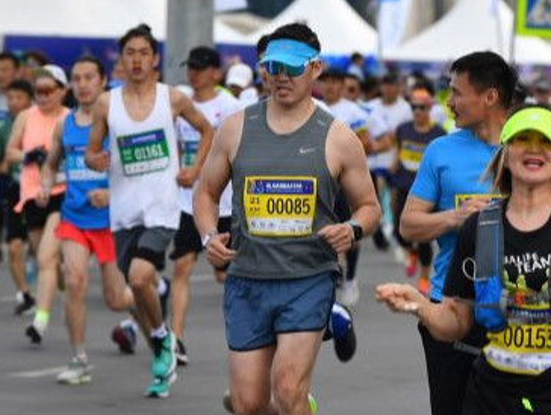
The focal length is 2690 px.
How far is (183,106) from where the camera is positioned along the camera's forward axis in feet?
47.2

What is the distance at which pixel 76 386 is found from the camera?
14575 millimetres

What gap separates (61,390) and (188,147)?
10.8ft

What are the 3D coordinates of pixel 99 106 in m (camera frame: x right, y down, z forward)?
(-0.95, -0.54, 14.55)

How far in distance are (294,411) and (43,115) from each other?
30.0ft

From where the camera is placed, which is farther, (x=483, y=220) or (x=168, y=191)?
(x=168, y=191)

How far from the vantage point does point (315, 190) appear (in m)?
9.80

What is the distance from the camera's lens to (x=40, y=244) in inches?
660

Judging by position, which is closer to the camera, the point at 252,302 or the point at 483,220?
the point at 483,220

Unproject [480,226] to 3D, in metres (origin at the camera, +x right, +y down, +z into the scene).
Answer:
(0.56, 0.05, 7.26)

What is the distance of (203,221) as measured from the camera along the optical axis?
33.0ft

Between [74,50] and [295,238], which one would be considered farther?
[74,50]

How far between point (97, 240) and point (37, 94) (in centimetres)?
325

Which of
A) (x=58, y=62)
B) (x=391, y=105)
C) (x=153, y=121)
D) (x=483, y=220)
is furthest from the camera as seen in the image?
(x=58, y=62)

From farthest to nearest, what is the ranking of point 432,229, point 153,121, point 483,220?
point 153,121
point 432,229
point 483,220

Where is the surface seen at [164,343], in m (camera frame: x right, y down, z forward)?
(-0.59, 0.72, 14.28)

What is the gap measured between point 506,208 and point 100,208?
7.90m

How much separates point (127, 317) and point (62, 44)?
23.6m

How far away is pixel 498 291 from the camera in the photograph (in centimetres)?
721

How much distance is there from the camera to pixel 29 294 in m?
19.3

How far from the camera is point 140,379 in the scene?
591 inches

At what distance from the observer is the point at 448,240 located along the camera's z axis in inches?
360

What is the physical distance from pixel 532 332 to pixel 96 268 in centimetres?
1816
